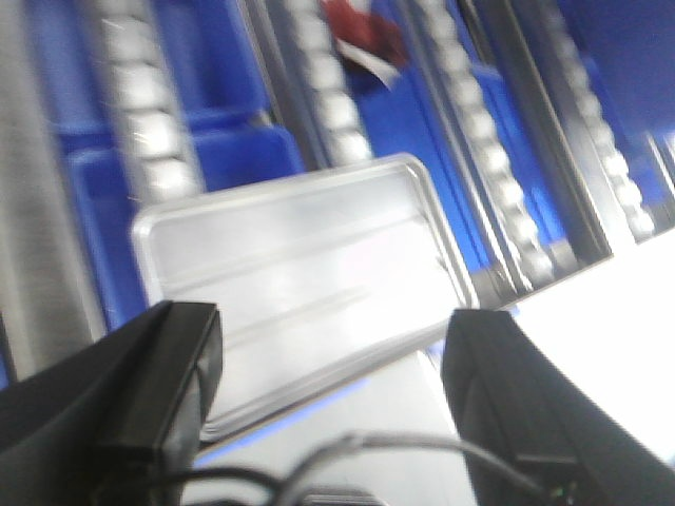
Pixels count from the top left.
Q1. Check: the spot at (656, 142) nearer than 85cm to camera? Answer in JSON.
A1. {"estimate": true}

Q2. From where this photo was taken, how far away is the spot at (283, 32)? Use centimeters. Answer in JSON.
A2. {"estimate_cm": 53.3}

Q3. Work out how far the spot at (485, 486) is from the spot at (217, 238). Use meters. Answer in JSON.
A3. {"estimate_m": 0.241}

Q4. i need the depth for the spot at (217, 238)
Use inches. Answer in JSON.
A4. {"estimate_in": 12.1}

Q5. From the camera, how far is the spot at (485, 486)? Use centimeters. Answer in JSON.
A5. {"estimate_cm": 8.6}

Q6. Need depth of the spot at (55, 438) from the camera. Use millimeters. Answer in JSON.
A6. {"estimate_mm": 67}

